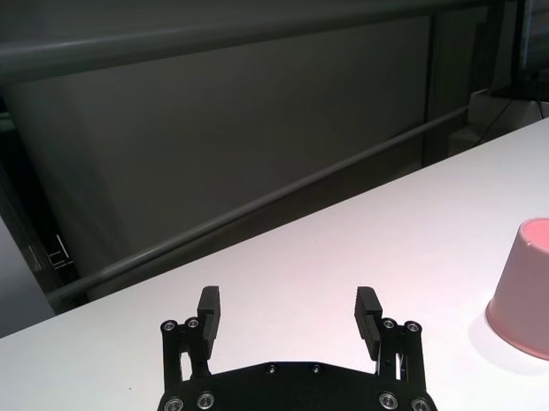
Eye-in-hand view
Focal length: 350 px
Measured from the camera, pixel <45, 98> is 24.9 in away.
Measured from the camera, pixel <517, 24> is 33.4 in away.
Measured from the camera, pixel <220, 293> is 13.5 in away.
Measured from the camera, pixel <430, 229> is 15.8 in away.
Measured from the camera, pixel <228, 200> is 37.7 in away.
Measured from the camera, pixel <535, 243> is 9.0 in away.
The z-distance from the camera to pixel <243, 392> is 4.0 in.
